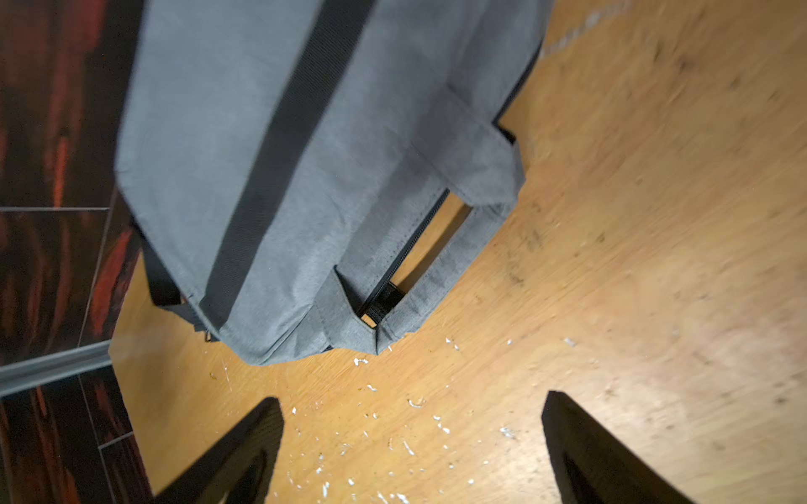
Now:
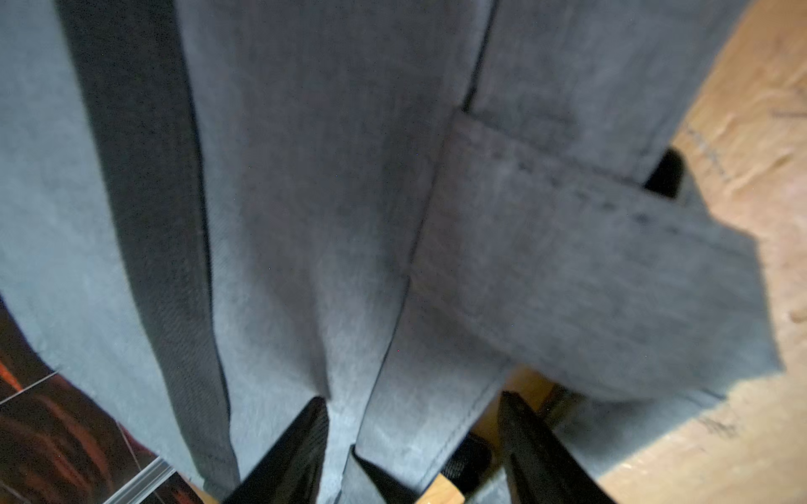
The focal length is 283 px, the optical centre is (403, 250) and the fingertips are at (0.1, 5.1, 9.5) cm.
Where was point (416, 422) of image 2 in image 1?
[383, 233]
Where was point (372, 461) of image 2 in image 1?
[344, 274]
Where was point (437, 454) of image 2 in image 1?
[385, 262]
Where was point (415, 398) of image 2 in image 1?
[388, 214]
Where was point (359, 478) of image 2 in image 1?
[333, 284]
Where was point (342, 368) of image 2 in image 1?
[359, 192]
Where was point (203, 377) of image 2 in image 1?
[273, 189]
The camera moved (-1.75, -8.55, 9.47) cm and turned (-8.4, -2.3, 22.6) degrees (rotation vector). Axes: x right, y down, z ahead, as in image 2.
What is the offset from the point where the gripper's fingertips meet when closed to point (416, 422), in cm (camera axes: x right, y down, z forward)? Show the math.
Match in image 1: (383, 233)
Lens distortion: small
Corrected for the turn = (383, 233) rotated by (8.4, 2.3, -22.6) degrees = (381, 199)
Parallax in y = 199 − 422 = -223 px
Pixels from centre = 199 − 250 = -51 px
Depth = (focal length × move down − pixels from centre × move ahead) / parallax = (283 × (-8.55) − (-51) × 9.47) / (-223) = (-2419.65 − (-482.97)) / (-223) = -1936.68 / (-223) = 8.7 cm
Right of the camera ≈ 0.4 cm
Down from the camera ≈ 4.9 cm
From the fingertips = (right, down, depth) − fingertips = (0.4, 4.9, 8.7) − (0.1, 5.1, 9.5) = (0.3, -0.2, -0.8) cm
Between the fingers? yes
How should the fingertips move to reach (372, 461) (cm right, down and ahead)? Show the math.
Match in image 1: (344, 274)
Lens distortion: small
Corrected for the turn = (344, 274) rotated by (8.4, 2.3, -22.6) degrees = (361, 252)
Parallax in y = 252 − 461 = -209 px
Pixels from centre = 252 − 250 = 2 px
Depth = (focal length × move down − pixels from centre × move ahead) / parallax = (283 × (-8.55) − 2 × 9.47) / (-209) = (-2419.65 − 18.94) / (-209) = -2438.59 / (-209) = 11.7 cm
Right of the camera ≈ -1.3 cm
Down from the camera ≈ 8.2 cm
From the fingertips = (right, down, depth) − fingertips = (-1.3, 8.2, 11.7) − (0.1, 5.1, 9.5) = (-1.4, 3.1, 2.2) cm
Between the fingers? no
